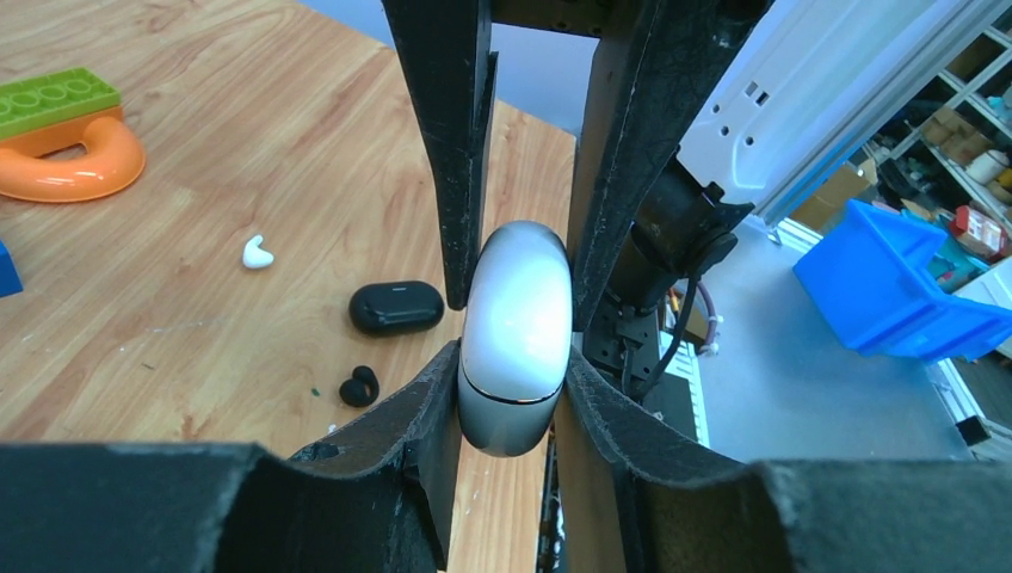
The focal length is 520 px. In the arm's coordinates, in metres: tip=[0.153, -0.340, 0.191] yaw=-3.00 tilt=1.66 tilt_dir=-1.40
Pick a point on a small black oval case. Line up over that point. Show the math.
Small black oval case: pixel (392, 307)
Where the gripper would land: (510, 351)
Offset right in the image ≈ -0.022 m
Offset up in the image ≈ 0.143 m
Image right, in the arm's axes = (cos(yaw), sin(yaw)) = (cos(-3.00), sin(-3.00)) = (-0.990, -0.141)
Image up, in the arm's axes = (-sin(yaw), cos(yaw)) = (0.141, -0.990)
Move = offset right × image right + offset up × image up = -0.022 × (-0.990, -0.141) + 0.143 × (0.141, -0.990) = (0.042, -0.138) m
Target = tip + move = (0.153, -0.340) + (0.042, -0.138) = (0.195, -0.478) m
Distance to move = √(0.042² + (-0.138)²) = 0.144 m
Lined up to begin with (within 0.02 m)? 0.144 ≥ 0.02, so no
